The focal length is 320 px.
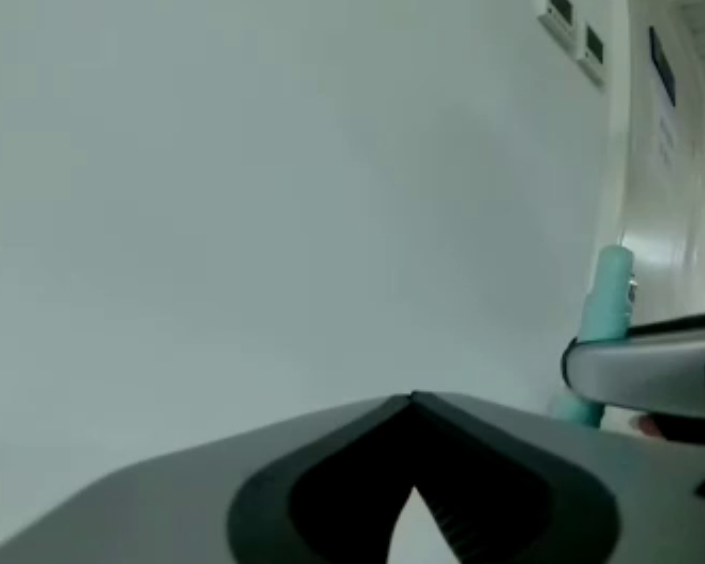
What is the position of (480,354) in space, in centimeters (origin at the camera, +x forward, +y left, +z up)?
(35.3, -14.5, -8.7)

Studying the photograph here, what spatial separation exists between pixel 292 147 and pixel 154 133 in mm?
92

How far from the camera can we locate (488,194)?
12.20 inches

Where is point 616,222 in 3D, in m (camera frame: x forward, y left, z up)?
(0.428, -0.447, 0.091)

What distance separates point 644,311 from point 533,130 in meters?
0.72

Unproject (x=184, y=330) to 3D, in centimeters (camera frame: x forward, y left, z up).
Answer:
(21.4, 11.4, -3.5)

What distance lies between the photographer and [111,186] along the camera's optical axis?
0.578 ft

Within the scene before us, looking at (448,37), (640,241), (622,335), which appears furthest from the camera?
(640,241)

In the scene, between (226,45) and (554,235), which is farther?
(554,235)

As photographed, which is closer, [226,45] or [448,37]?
[226,45]

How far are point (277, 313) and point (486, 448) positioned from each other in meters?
0.19

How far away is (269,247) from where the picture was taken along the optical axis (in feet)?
0.75

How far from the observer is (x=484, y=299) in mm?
339

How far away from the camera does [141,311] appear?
19.9 centimetres

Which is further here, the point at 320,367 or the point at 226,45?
the point at 320,367

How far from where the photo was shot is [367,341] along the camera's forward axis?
27.9cm

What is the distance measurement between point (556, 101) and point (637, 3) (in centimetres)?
63.2

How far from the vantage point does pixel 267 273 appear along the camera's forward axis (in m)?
0.23

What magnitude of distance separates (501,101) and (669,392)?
32.5 cm

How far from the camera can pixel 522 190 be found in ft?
1.10

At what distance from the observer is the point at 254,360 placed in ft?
0.78

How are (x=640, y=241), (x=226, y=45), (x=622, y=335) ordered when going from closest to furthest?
(x=622, y=335)
(x=226, y=45)
(x=640, y=241)
